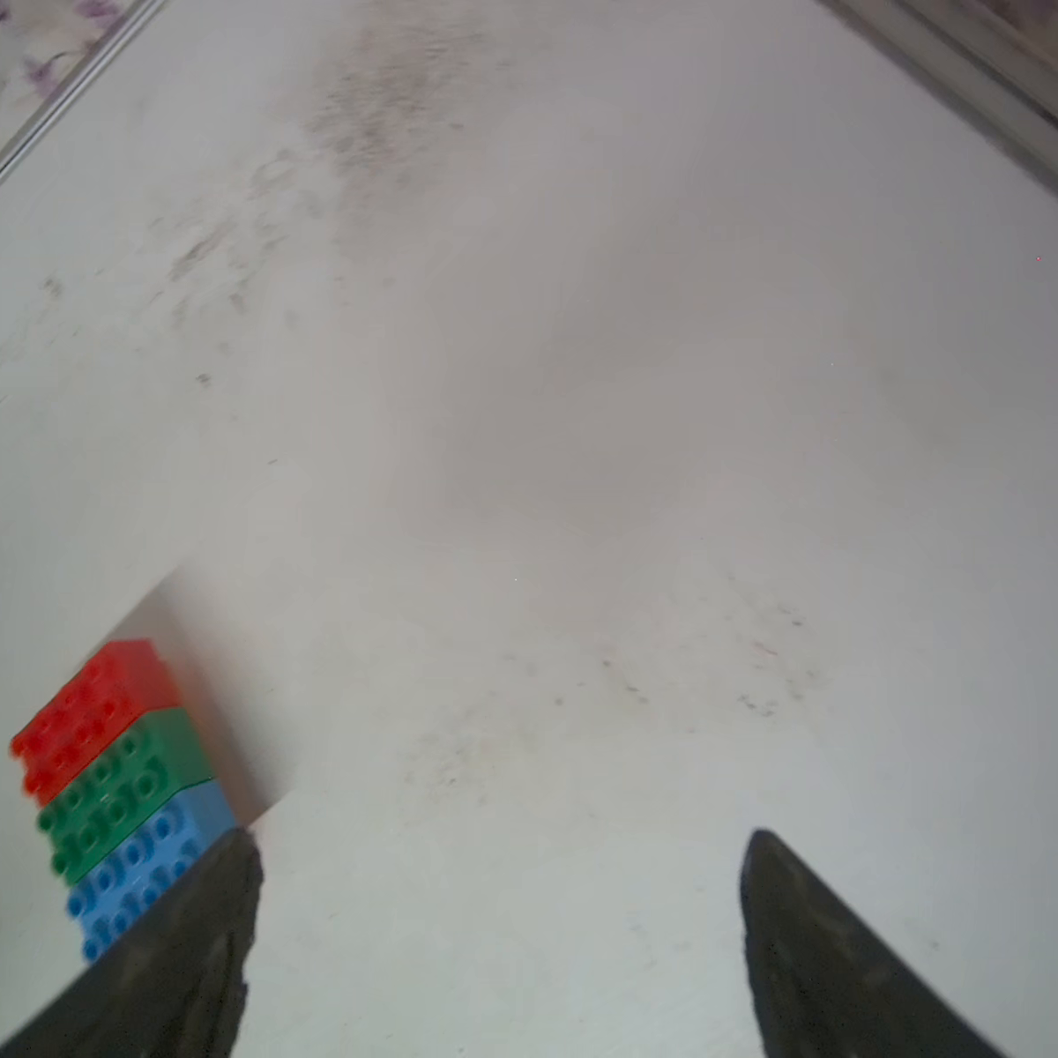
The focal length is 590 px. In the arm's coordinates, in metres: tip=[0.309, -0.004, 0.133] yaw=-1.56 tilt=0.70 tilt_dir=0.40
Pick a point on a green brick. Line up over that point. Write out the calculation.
Green brick: pixel (155, 762)
Spot straight below the gripper: (594, 738)
Error right in the picture ≈ -0.160 m
Error up in the picture ≈ -0.011 m
Picture right, in the arm's axes = (cos(yaw), sin(yaw)) = (cos(-1.56), sin(-1.56)) = (0.011, -1.000)
Picture up, in the arm's axes = (-sin(yaw), cos(yaw)) = (1.000, 0.011)
Move = error right × picture right + error up × picture up = -0.160 × (0.011, -1.000) + (-0.011) × (1.000, 0.011) = (-0.013, 0.160) m
Target = tip + move = (0.309, -0.004) + (-0.013, 0.160) = (0.296, 0.156) m
Length of the move = √((-0.013)² + 0.160²) = 0.161 m
Lined up before moving (within 0.02 m)? 0.161 ≥ 0.02, so no
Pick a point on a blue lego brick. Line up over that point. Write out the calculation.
Blue lego brick: pixel (160, 850)
Spot straight below the gripper: (594, 738)
Error right in the picture ≈ -0.153 m
Error up in the picture ≈ -0.039 m
Picture right, in the arm's axes = (cos(yaw), sin(yaw)) = (cos(-1.56), sin(-1.56)) = (0.011, -1.000)
Picture up, in the arm's axes = (-sin(yaw), cos(yaw)) = (1.000, 0.011)
Move = error right × picture right + error up × picture up = -0.153 × (0.011, -1.000) + (-0.039) × (1.000, 0.011) = (-0.041, 0.153) m
Target = tip + move = (0.309, -0.004) + (-0.041, 0.153) = (0.268, 0.149) m
Length of the move = √((-0.041)² + 0.153²) = 0.158 m
Lined up before moving (within 0.02 m)? 0.158 ≥ 0.02, so no
